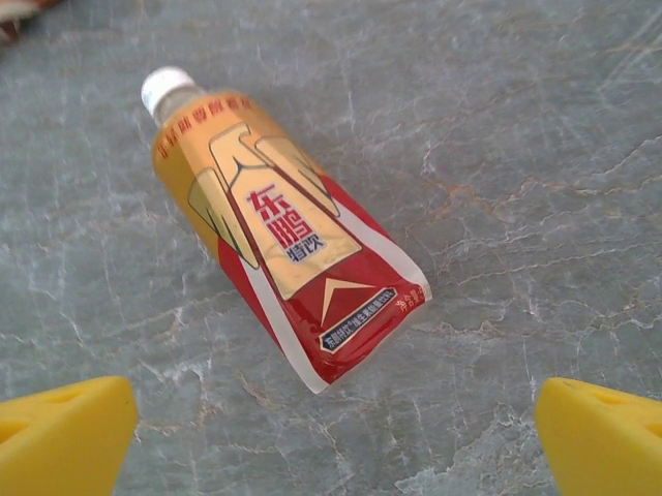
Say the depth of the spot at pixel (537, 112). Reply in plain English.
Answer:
26.8 cm from the camera.
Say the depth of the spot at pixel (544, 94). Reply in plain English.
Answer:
27.3 cm from the camera.
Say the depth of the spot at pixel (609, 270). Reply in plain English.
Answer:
23.2 cm from the camera.
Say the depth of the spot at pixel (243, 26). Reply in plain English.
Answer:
28.6 cm from the camera.
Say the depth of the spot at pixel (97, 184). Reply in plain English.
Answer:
24.0 cm from the camera.
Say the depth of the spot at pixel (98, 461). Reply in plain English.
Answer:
8.1 cm from the camera.
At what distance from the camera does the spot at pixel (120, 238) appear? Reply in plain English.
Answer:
The spot at pixel (120, 238) sits about 22.9 cm away.
